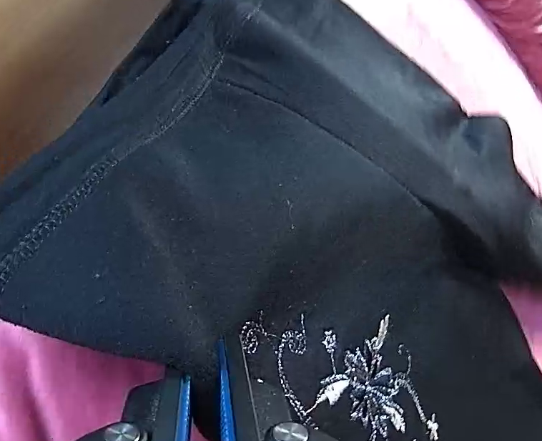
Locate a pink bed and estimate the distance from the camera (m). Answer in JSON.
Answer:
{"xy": [42, 417], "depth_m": 0.119}

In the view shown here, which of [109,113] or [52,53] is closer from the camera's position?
[109,113]

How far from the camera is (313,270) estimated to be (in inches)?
7.56

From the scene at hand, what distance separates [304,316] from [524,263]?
10.33 inches

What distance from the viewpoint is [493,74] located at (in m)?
0.60

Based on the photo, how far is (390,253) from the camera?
23.2cm

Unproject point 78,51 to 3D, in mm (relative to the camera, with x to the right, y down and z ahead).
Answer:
(-321, -293, 668)

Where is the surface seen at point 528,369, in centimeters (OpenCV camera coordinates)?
(21.2, 11.6, 29.8)

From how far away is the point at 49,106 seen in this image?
0.60m

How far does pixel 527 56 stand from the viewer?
0.88 m

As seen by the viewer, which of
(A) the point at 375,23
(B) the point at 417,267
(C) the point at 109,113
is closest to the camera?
(C) the point at 109,113

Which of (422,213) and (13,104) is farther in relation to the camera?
(13,104)

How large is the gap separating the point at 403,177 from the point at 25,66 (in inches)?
24.30

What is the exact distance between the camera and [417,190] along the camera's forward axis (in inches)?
10.23

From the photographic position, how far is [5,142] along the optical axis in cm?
53.8

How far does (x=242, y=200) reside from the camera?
0.17 metres

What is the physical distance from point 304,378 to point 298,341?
1.6 centimetres

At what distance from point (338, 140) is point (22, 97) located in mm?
552
